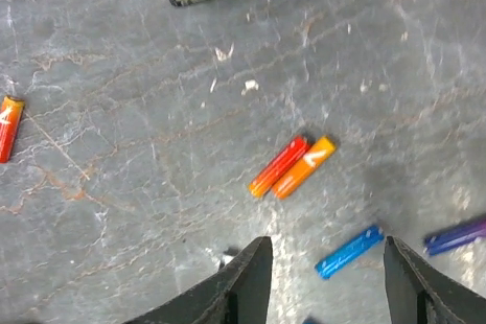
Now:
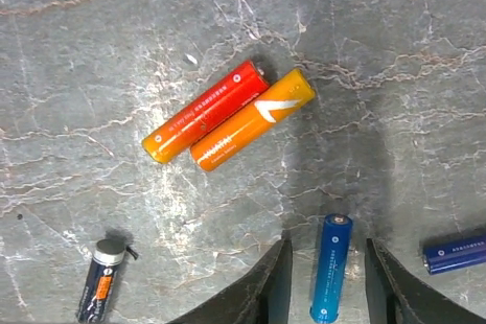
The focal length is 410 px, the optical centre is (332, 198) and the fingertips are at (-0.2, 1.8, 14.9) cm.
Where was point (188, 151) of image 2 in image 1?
[271, 190]
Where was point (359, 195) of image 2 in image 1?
[373, 208]
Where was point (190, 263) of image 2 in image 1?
[275, 265]
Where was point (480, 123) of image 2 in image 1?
[441, 151]
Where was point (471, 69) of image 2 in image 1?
[427, 120]
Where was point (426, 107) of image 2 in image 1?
[404, 146]
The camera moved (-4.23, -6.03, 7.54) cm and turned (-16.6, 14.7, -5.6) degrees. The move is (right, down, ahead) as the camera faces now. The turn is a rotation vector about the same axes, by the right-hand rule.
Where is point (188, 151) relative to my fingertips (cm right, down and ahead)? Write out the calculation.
In image 1: (271, 190)
Lens distortion: small
With the camera's turn undone = (271, 190) rotated by (16.6, -14.7, 5.6) degrees = (157, 48)
Shift in y = 48 − 151 = -103 px
Pixels from centre = 48 − 198 = -150 px
Depth = (focal length × move down − pixels from centre × move ahead) / shift = (410 × (-6.03) − (-150) × 7.54) / (-103) = (-2472.3 − (-1131)) / (-103) = -1341.3 / (-103) = 13.0 cm
Right of the camera = (x − centre x) × depth / focal length = (188 − 332) × 13.0 / 410 = -4.6 cm
Down from the camera = (y − centre y) × depth / focal length = (151 − 198) × 13.0 / 410 = -1.5 cm
Offset = (right, down, depth) − fingertips = (-4.6, -1.5, 13.0) − (-0.2, 1.8, 14.9) = (-4.4, -3.3, -1.9) cm
Between the fingers? no
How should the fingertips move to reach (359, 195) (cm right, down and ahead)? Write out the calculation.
In image 1: (373, 208)
Lens distortion: small
With the camera's turn undone = (373, 208) rotated by (16.6, -14.7, 5.6) degrees = (271, 85)
Shift in y = 85 − 195 = -110 px
Pixels from centre = 85 − 198 = -113 px
Depth = (focal length × move down − pixels from centre × move ahead) / shift = (410 × (-6.03) − (-113) × 7.54) / (-110) = (-2472.3 − (-852.02)) / (-110) = -1620.28 / (-110) = 14.7 cm
Right of the camera = (x − centre x) × depth / focal length = (359 − 332) × 14.7 / 410 = 1.0 cm
Down from the camera = (y − centre y) × depth / focal length = (195 − 198) × 14.7 / 410 = -0.1 cm
Offset = (right, down, depth) − fingertips = (1.0, -0.1, 14.7) − (-0.2, 1.8, 14.9) = (1.2, -1.9, -0.2) cm
Between the fingers? maybe
